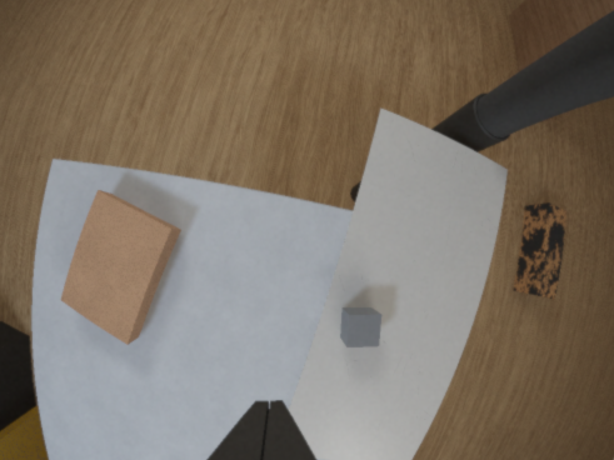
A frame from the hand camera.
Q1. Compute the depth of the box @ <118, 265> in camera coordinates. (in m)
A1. About 0.345 m.

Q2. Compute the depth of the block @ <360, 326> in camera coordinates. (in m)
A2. About 0.366 m.

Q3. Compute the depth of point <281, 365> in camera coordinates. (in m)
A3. About 0.400 m.

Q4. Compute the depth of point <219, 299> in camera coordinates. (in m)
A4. About 0.396 m.

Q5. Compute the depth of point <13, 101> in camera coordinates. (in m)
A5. About 1.163 m.

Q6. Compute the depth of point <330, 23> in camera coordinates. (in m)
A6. About 1.363 m.

